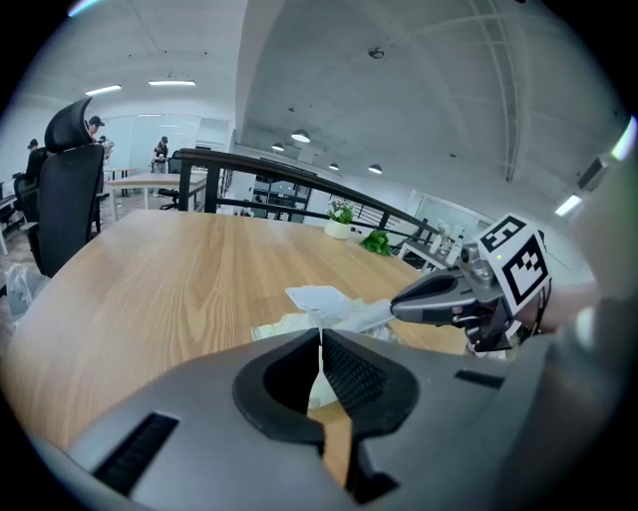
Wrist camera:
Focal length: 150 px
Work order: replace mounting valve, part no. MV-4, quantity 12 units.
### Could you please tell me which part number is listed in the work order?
The part number listed is MV-4.

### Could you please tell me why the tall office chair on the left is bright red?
It's actually black, not red.

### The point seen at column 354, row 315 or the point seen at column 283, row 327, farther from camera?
The point seen at column 354, row 315, it's more distant.

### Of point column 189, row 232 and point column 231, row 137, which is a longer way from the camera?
Point column 231, row 137 sits farther back.

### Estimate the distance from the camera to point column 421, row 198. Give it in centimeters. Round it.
I'd estimate 506 cm.

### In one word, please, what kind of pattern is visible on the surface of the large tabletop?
Woodgrain

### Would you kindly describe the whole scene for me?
This is a wide fisheye view of a bright office, with a light wooden table in front and crumpled pale material lying on it. A gripper fills the bottom of the view, and another one reaches in from the right. Behind the table are a dark railing, potted greenery, desks, chairs and a few people.

